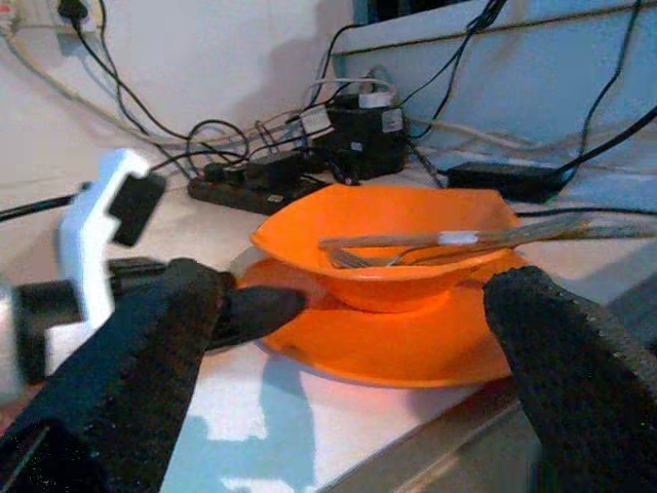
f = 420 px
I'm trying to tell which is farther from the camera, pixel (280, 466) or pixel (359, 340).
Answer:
pixel (359, 340)
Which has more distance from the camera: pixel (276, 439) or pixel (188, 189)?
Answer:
pixel (188, 189)
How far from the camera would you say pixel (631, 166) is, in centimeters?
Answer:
43.3 cm
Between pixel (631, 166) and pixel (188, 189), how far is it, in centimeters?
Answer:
58.6 cm
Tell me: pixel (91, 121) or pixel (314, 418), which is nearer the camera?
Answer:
pixel (314, 418)
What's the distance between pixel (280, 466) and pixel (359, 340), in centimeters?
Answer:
9.4 cm
